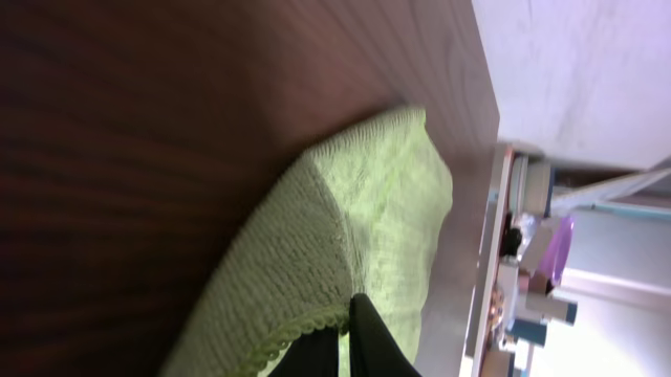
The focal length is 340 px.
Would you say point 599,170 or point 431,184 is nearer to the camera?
point 431,184

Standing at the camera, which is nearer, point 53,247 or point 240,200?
point 53,247

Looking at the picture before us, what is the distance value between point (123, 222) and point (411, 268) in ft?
0.740

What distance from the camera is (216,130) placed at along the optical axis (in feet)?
0.324

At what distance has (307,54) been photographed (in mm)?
131

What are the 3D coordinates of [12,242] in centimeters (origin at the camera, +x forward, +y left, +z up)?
(6.3, 6.1, -1.0)

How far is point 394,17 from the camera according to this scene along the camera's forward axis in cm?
19.4

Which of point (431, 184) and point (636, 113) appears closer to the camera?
point (431, 184)

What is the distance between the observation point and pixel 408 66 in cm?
22.2

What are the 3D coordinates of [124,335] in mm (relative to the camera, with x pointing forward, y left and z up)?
(83, 53, -36)

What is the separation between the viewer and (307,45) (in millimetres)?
130

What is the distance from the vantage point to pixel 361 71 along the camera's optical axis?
0.553ft

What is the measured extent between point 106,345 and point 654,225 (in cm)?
303.2

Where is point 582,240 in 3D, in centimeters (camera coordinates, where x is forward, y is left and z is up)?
(245.9, -177.9, -37.3)

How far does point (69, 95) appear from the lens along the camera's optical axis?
0.067m

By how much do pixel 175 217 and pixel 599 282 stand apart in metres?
3.047

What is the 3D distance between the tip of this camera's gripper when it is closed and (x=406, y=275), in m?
0.174

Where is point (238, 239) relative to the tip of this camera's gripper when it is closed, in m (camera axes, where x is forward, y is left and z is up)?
(0.009, 0.030, 0.018)

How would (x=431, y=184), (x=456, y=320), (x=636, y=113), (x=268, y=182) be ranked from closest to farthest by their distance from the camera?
(x=268, y=182) < (x=431, y=184) < (x=456, y=320) < (x=636, y=113)

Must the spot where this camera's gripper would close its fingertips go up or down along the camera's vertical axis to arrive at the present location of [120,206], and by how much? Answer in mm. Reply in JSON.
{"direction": "up", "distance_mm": 30}

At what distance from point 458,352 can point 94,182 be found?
0.688 metres

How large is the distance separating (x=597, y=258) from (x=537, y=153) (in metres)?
1.962

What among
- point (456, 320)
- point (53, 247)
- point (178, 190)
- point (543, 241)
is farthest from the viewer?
point (543, 241)

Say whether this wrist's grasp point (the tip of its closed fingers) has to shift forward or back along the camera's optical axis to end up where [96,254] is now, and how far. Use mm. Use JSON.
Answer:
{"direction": "back", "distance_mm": 20}

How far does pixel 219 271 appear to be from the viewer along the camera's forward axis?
99 mm

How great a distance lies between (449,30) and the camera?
0.961ft

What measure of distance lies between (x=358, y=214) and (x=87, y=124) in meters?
0.124
